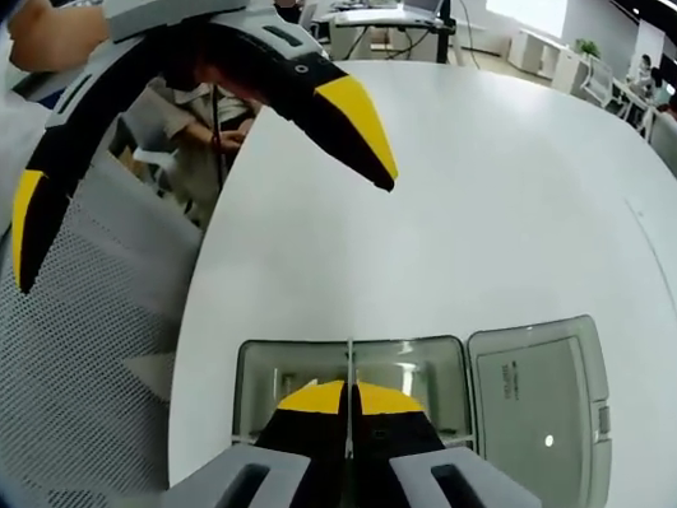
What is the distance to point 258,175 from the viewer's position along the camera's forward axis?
0.914 ft

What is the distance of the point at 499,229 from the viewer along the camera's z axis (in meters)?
0.21

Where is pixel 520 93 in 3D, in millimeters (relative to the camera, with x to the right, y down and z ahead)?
(391, -358, 412)

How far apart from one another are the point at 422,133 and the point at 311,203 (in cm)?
17.7

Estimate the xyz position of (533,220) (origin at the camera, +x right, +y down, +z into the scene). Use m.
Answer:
(0.191, -0.035, 0.214)

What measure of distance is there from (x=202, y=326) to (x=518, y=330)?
0.22 meters

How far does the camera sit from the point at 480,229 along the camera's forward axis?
0.21 m

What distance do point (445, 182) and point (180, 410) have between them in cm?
30.5

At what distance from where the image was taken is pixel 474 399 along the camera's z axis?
0.359 ft

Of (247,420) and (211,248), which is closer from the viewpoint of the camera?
(247,420)

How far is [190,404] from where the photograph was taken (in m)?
0.15

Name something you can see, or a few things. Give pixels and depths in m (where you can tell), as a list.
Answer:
- open plastic box (260, 385): 0.135 m
- thin clear divider (349, 355)

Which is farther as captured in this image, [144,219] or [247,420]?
[144,219]

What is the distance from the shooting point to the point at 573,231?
0.20m

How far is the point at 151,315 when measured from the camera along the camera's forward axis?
18.3 cm

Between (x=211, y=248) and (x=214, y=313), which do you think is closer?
(x=214, y=313)

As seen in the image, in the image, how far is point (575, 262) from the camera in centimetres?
18.3

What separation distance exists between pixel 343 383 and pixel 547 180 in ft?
1.07
